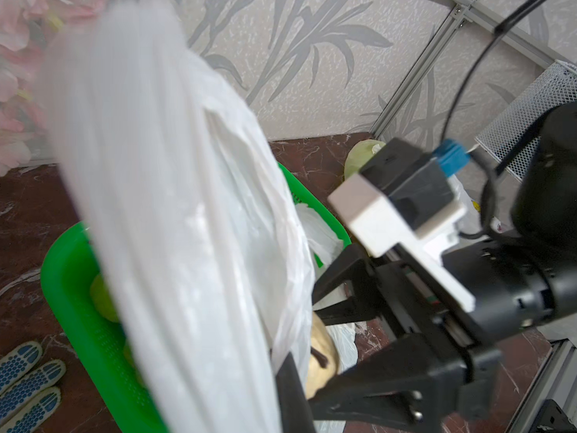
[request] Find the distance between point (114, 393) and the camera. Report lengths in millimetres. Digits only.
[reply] 235
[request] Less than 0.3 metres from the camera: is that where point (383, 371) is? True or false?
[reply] true
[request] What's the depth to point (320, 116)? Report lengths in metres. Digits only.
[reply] 0.760
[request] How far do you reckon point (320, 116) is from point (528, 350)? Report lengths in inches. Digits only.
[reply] 28.3
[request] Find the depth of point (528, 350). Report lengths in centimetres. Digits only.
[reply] 61.2
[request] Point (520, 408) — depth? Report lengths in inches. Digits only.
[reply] 20.3
